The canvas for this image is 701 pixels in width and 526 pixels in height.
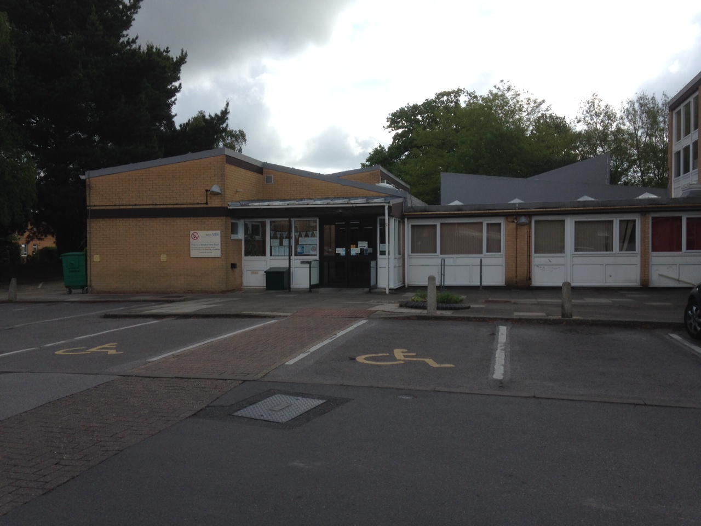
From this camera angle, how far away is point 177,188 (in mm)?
20766

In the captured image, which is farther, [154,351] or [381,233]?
[381,233]

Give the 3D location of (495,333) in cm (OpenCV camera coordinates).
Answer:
(276, 134, 1143)

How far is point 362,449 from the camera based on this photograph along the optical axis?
17.3 ft

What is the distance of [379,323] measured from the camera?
12.6 m

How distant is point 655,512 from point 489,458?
1.34m

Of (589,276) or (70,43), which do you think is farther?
(70,43)

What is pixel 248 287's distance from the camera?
21.4 metres

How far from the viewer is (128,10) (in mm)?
36406

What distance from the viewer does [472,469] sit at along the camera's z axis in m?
4.79

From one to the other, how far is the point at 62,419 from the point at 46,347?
17.7 feet

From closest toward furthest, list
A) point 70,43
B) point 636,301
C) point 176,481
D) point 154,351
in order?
1. point 176,481
2. point 154,351
3. point 636,301
4. point 70,43

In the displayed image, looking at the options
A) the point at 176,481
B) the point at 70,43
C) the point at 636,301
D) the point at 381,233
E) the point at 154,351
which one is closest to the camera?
the point at 176,481

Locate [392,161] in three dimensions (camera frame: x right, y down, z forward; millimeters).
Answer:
(4420, -10660, 63500)

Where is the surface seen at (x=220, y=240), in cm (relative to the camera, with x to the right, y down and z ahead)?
(-440, -77, 2034)

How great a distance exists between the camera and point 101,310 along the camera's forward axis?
672 inches

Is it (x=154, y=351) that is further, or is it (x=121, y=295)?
(x=121, y=295)

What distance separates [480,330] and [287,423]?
21.5 ft

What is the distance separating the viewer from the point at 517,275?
67.5 ft

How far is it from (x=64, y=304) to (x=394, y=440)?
1674 centimetres

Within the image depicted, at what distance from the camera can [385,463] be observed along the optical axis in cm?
493

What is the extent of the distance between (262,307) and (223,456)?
35.0ft

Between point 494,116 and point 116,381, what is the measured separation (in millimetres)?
46291
